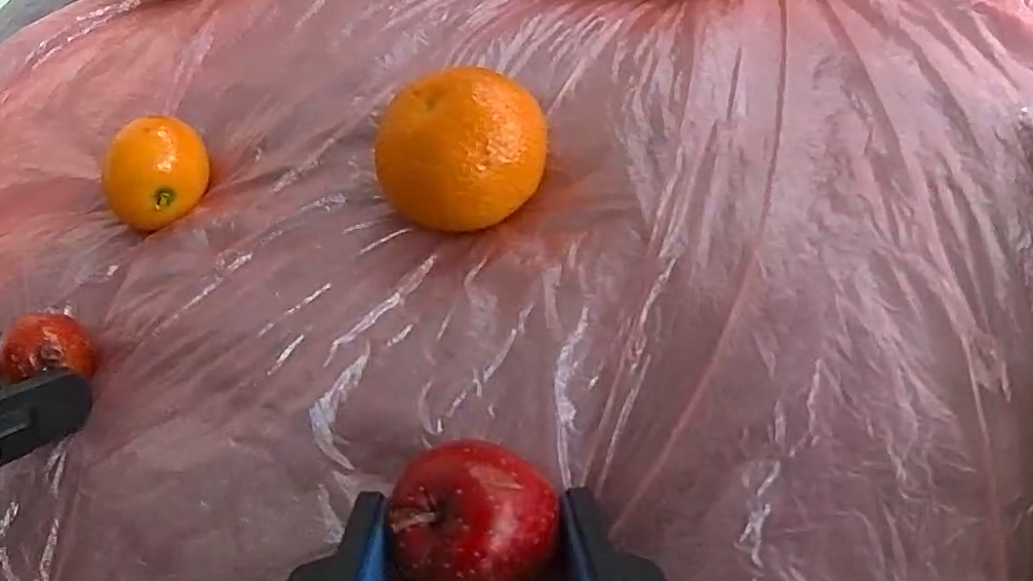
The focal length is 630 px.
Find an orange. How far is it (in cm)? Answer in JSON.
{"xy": [460, 150], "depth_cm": 14.4}
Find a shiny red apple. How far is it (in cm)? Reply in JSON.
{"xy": [471, 511], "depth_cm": 10.1}
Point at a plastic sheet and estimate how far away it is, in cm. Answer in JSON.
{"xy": [773, 308], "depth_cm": 12.0}
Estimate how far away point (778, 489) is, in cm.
10.2
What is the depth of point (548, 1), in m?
0.215
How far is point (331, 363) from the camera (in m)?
0.144
